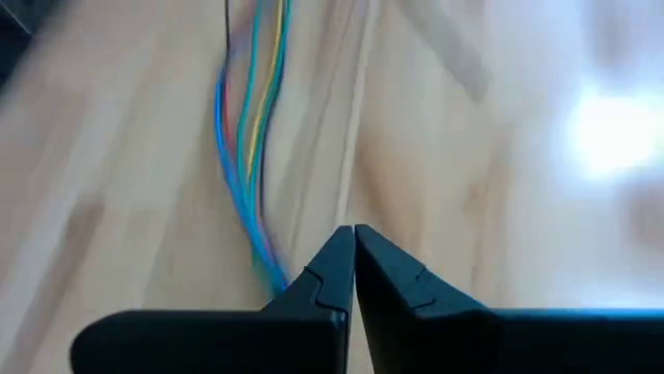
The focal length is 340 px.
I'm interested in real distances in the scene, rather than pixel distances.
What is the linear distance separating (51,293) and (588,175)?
0.304 meters

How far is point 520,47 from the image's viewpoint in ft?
0.813

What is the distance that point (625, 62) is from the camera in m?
0.262

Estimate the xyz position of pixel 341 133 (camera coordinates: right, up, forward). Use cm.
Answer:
(0.6, 3.2, 19.8)

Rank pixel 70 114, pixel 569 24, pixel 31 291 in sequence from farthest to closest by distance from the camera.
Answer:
1. pixel 569 24
2. pixel 70 114
3. pixel 31 291

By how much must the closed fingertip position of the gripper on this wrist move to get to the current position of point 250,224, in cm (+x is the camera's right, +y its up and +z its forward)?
(-5.2, 0.0, 6.2)

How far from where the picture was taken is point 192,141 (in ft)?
0.592

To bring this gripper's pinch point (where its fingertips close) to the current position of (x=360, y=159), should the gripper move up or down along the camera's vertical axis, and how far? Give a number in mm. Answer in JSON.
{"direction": "up", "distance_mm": 35}

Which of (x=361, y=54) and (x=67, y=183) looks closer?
(x=67, y=183)

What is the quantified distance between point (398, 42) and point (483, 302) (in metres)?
0.172

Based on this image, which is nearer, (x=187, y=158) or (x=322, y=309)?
(x=322, y=309)

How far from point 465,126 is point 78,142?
21.9 centimetres

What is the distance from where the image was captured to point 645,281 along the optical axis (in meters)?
0.198

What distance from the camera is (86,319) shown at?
145mm

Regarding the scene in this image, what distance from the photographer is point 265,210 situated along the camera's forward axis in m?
0.175

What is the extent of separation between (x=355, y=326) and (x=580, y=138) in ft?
0.649

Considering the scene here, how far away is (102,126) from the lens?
0.175 meters

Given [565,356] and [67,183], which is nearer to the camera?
[565,356]

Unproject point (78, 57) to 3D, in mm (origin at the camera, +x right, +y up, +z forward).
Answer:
(-141, 72, 185)

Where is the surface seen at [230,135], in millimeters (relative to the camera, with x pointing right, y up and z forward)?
(-56, 29, 185)

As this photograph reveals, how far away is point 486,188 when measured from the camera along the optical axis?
0.201 m

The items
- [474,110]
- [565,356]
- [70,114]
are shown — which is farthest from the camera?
[474,110]

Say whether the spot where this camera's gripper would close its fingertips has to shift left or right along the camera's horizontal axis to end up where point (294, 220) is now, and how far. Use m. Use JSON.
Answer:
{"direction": "left", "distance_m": 0.030}

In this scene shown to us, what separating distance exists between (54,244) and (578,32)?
14.67 inches

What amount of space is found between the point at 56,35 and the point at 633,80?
39.3cm

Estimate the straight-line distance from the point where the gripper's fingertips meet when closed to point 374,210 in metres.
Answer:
0.077

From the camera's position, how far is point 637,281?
197mm
